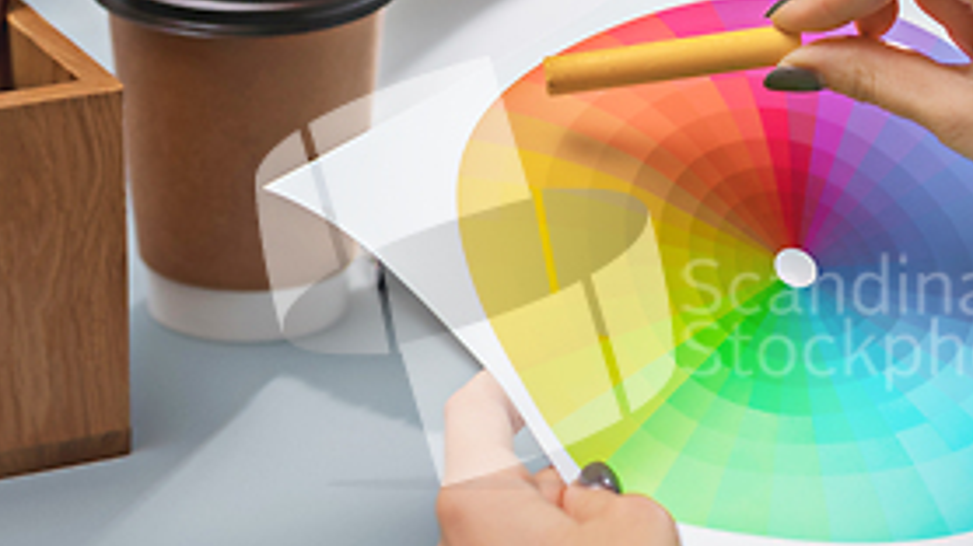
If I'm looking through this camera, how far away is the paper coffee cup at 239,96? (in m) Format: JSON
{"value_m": 0.736}
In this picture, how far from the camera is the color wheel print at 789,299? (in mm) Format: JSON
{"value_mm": 702}
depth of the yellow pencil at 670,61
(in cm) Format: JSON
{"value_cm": 67.4}
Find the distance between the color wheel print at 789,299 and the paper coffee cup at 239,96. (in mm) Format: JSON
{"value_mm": 180}
